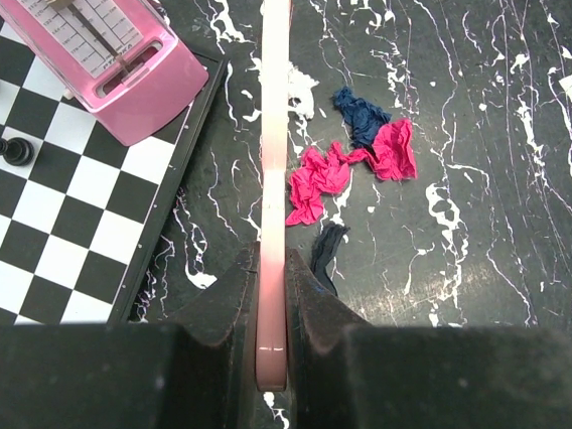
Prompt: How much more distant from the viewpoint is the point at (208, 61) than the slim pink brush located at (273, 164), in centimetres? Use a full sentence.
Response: Along the optical axis, the point at (208, 61) is offset behind the slim pink brush located at (273, 164) by 19.2 cm.

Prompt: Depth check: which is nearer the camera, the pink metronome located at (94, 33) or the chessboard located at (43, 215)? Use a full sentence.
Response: Out of the pink metronome located at (94, 33) and the chessboard located at (43, 215), closest to the camera is the pink metronome.

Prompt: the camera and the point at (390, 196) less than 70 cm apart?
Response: yep

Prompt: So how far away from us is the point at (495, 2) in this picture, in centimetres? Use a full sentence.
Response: Measured from the camera, the point at (495, 2) is 35.6 cm away.

